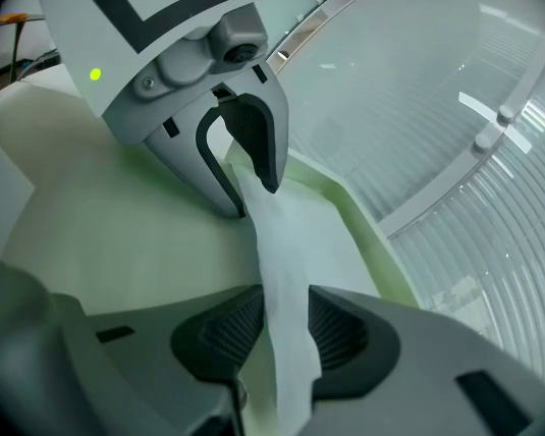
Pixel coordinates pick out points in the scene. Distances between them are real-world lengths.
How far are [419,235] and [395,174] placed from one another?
4.95 inches

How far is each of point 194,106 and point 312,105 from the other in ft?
1.71

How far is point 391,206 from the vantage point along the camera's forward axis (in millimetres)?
242

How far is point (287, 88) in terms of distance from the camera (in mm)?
562

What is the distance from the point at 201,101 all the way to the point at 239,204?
8.4 centimetres

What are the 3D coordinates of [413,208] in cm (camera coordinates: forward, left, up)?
(20.3, -23.9, 1.3)

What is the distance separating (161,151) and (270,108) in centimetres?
8.2

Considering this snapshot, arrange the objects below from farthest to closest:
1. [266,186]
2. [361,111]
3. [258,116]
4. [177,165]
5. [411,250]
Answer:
[361,111], [411,250], [266,186], [258,116], [177,165]

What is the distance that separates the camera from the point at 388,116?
254 millimetres

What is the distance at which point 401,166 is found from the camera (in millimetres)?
232

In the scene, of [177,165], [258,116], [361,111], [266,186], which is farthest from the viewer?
[361,111]

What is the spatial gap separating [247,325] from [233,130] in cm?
15.6

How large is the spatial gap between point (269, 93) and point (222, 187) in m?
0.08

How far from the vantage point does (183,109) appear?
2.65 inches

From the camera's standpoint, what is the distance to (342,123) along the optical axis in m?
0.35

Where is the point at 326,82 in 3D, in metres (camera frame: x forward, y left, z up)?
(0.403, -0.180, 0.474)

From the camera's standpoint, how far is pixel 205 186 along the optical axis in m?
0.11

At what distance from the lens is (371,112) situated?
11.27 inches

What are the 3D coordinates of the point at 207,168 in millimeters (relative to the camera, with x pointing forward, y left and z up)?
(98, 44, 33)

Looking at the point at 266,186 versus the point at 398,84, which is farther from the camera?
the point at 398,84

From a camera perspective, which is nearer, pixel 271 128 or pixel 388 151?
pixel 271 128

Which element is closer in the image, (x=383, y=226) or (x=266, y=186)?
(x=266, y=186)

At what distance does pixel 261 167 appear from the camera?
14.3 centimetres
